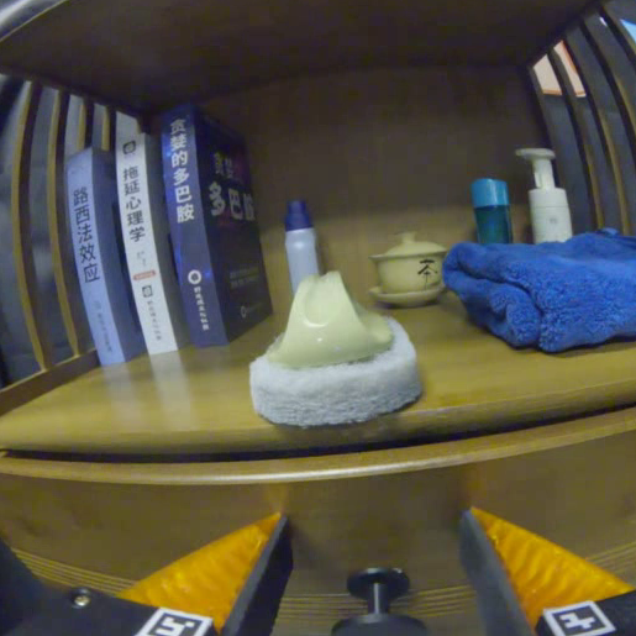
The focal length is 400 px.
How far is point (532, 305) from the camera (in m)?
0.199
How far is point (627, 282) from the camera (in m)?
0.184
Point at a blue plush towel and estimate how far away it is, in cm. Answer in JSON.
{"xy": [562, 294], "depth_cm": 18.4}
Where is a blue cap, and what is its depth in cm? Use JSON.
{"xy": [492, 195], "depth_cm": 36.3}
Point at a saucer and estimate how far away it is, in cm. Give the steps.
Pixel: (425, 294)
Endpoints: (372, 296), (437, 295)
Apparent span = sqrt((437 - 372)^2 + (296 - 295)^2) = 65 px
Real span: about 6.4 cm
Depth = focal length * real span / apparent span = 400 * 6.4 / 65 = 39.4 cm
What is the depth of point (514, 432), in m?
0.148
